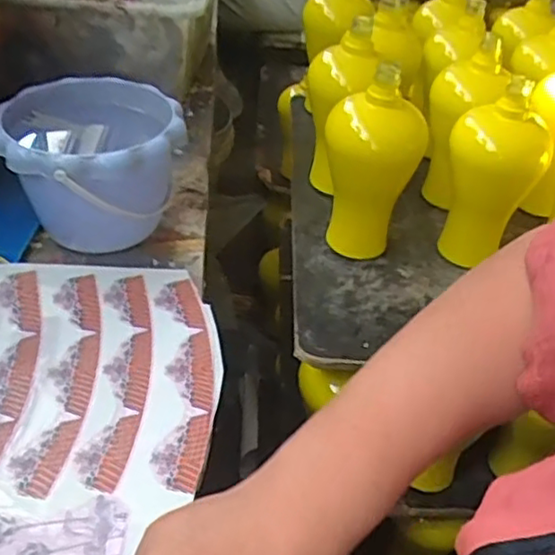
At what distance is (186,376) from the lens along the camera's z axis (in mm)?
510

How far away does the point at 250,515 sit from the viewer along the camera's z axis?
328 millimetres

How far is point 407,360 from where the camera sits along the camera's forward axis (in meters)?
0.364

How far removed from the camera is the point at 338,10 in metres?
0.917

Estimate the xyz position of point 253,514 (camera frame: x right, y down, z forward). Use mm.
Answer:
(-12, 115, 329)

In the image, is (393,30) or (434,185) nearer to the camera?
(393,30)

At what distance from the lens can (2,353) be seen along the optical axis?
1.683ft

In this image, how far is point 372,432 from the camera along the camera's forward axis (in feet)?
1.130

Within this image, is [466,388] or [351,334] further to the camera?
[351,334]

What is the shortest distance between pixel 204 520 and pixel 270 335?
3.034 ft

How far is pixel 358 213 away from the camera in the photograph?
2.344 feet

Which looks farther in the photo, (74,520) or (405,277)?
(405,277)

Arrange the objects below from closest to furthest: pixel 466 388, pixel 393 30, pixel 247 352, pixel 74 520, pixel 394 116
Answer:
pixel 466 388 → pixel 74 520 → pixel 394 116 → pixel 393 30 → pixel 247 352

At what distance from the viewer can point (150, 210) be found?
0.587 metres

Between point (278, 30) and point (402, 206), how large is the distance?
127.5 cm

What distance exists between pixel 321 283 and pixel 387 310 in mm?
75

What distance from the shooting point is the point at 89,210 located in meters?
0.557

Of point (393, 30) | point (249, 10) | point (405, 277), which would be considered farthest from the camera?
point (249, 10)

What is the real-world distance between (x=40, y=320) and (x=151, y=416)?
5.32 inches

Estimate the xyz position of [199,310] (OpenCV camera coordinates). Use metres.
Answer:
(-0.064, 0.027, 0.561)

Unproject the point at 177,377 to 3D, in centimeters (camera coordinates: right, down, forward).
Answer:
(-7.5, 7.5, 50.9)

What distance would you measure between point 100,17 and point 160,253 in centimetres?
29.1

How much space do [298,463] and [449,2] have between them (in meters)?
0.799
